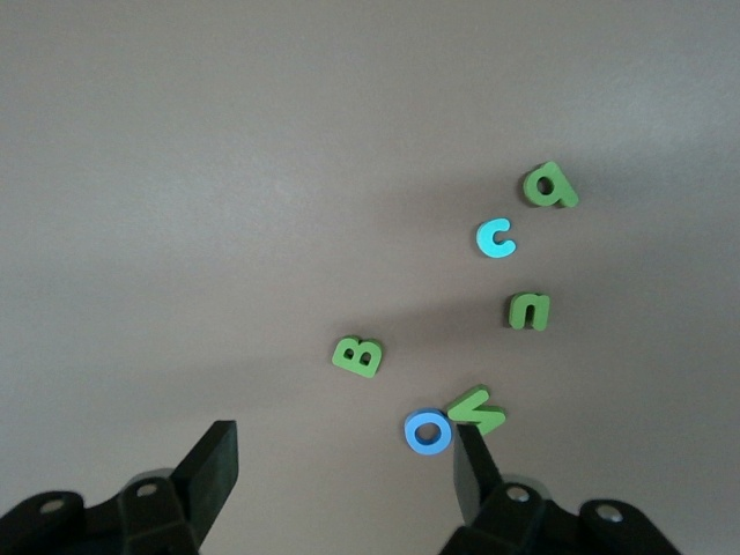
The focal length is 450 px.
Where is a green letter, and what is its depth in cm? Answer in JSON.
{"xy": [523, 301], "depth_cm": 29.3}
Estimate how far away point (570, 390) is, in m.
0.312
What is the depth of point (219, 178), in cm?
29.5
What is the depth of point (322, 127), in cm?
28.6
